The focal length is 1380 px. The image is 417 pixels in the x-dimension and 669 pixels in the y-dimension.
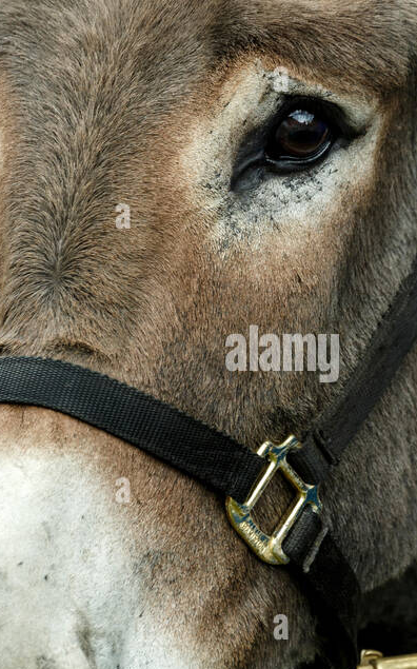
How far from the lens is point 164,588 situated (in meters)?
1.81

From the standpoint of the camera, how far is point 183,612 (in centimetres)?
183

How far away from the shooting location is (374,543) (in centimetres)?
210

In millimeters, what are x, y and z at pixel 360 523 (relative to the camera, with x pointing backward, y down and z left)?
(-2080, 286, -231)

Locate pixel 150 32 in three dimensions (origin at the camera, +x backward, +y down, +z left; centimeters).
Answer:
(-190, -41, 8)

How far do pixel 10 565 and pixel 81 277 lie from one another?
40 cm

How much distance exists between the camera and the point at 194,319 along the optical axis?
187 centimetres

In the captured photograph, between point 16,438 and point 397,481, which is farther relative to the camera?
point 397,481

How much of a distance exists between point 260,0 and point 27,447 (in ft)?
2.26

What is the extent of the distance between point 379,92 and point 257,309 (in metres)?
0.37

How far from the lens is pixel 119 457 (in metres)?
1.82

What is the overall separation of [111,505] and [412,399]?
58 cm

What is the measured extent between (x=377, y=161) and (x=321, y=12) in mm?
230

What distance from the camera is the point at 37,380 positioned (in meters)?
1.81

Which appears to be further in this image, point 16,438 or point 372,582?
point 372,582

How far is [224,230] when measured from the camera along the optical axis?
74.8 inches

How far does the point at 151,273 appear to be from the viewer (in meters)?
1.86

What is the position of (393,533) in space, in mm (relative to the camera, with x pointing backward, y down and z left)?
(-2127, 310, -287)

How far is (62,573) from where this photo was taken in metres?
1.69

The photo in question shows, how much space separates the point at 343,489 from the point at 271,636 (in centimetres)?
24
